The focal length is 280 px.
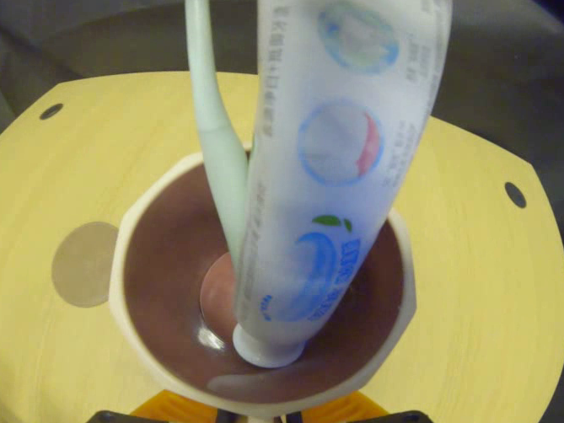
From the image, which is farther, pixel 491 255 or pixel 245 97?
pixel 245 97

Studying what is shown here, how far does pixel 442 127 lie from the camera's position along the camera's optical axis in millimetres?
376

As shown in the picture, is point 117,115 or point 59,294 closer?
point 59,294

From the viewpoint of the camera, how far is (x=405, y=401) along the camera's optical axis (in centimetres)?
16.3

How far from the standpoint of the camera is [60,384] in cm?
13.3

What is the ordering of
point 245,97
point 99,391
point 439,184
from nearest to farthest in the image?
point 99,391 < point 439,184 < point 245,97

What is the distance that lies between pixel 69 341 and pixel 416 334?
0.303 meters

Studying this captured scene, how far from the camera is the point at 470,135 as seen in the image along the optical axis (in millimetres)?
384

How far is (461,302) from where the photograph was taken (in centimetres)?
21.8

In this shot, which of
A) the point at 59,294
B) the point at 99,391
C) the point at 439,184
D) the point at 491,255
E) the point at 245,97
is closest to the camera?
the point at 99,391

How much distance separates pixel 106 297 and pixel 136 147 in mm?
195

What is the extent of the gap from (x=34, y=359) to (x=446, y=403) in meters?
0.391

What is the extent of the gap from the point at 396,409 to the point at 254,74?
52.6 cm

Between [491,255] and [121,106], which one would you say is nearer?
[491,255]

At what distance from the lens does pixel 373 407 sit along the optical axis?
6.7cm

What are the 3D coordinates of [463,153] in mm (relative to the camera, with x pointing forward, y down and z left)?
(347, -112, -270)

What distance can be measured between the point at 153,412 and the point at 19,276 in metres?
0.259

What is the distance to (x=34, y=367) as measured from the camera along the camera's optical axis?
0.439ft

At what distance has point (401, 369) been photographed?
0.179 m

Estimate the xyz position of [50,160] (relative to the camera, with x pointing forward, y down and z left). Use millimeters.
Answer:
(270, -97, 300)

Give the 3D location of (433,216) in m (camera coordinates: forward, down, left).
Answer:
(0.270, -0.002, -0.164)

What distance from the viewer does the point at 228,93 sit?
356 millimetres

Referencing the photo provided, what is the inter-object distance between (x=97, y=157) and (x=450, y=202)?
0.416m
